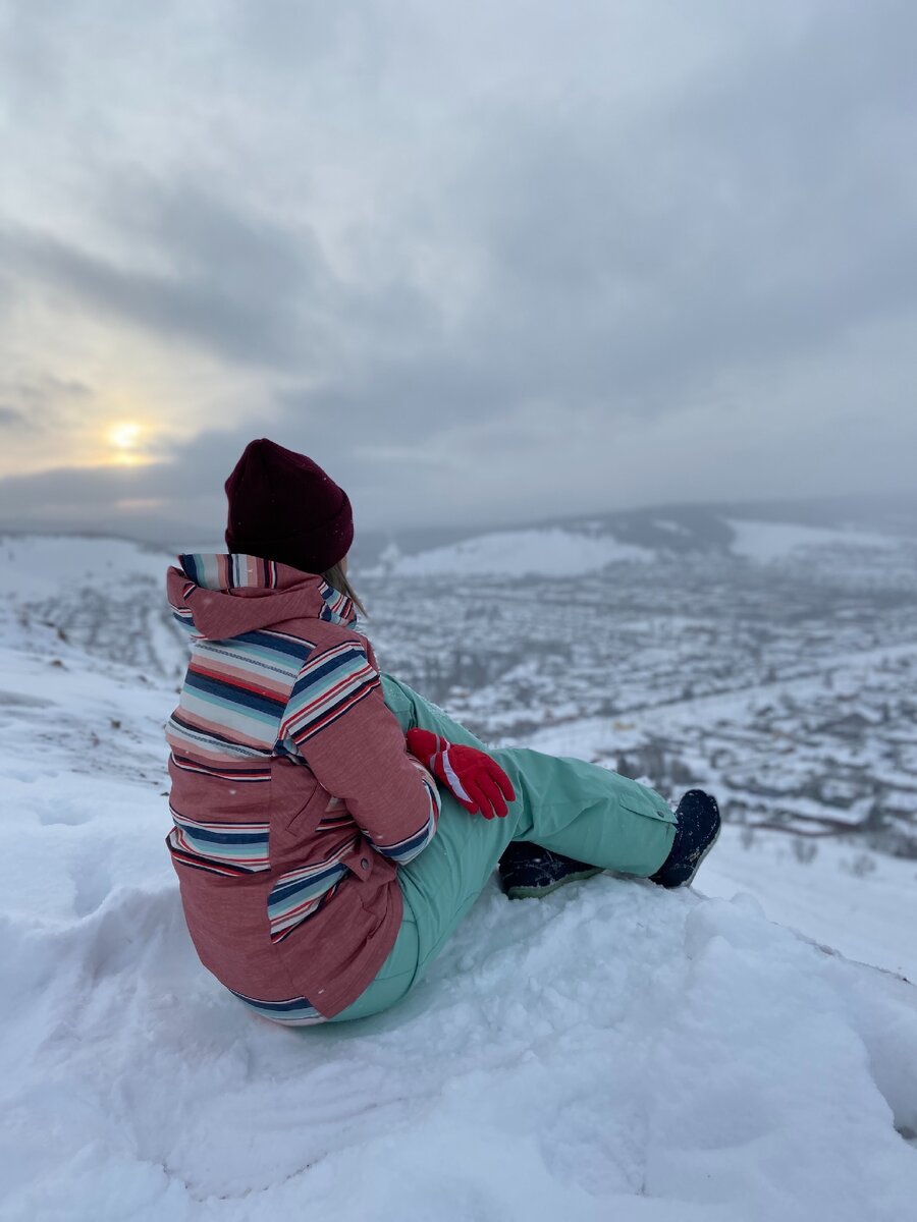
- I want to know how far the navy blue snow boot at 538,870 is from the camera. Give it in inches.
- ~53.8 inches
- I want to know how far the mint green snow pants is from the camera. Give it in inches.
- ~47.1 inches
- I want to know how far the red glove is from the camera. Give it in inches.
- ~45.3 inches
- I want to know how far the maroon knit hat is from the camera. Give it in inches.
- ~39.9 inches
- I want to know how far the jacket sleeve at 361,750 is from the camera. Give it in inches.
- ~37.6 inches
